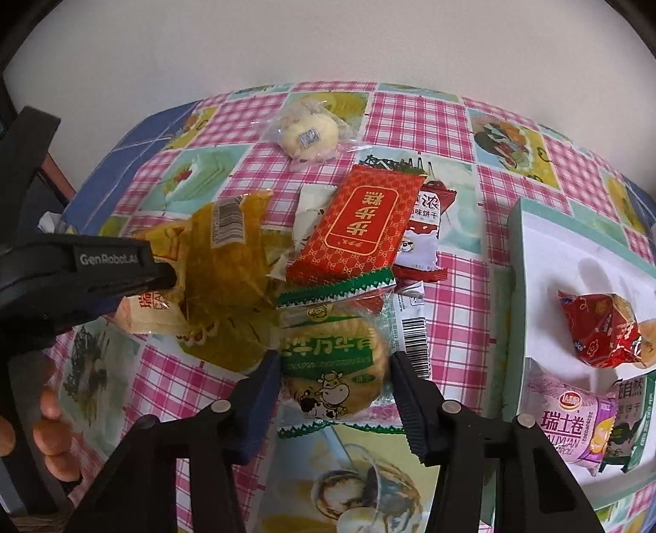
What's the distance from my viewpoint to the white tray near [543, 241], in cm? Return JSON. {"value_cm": 16.9}
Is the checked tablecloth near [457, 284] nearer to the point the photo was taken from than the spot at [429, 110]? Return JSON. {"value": true}
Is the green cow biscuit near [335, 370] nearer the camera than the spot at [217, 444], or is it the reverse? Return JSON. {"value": "spot at [217, 444]"}
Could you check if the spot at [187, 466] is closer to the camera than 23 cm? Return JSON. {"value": true}
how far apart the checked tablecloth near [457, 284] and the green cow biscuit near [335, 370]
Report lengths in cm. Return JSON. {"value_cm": 10.9}
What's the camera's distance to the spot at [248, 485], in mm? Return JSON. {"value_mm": 111}
